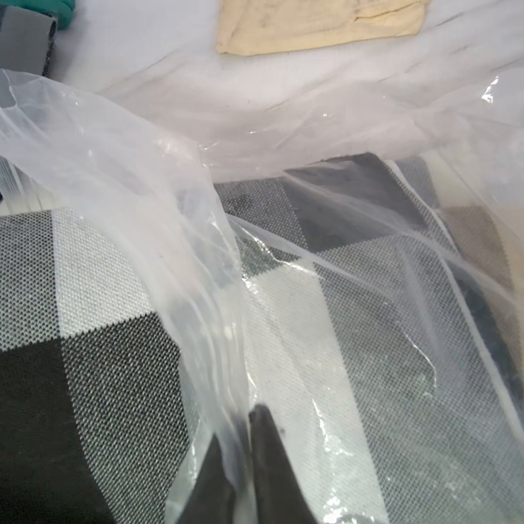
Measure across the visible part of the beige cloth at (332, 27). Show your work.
Actual span ≈ 22.5 cm
Opposite edges: (218, 27), (419, 27)
Span in the image = 419 - 218 = 201 px
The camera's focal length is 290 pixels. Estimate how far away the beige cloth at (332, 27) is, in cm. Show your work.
Depth = focal length × actual span / span in the image = 290 × 22.5 / 201 = 32.5 cm
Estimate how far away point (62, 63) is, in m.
0.398
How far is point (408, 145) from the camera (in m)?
0.295
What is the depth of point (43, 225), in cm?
15.6
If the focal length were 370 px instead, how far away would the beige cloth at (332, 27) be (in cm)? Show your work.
Depth = focal length × actual span / span in the image = 370 × 22.5 / 201 = 41.4 cm
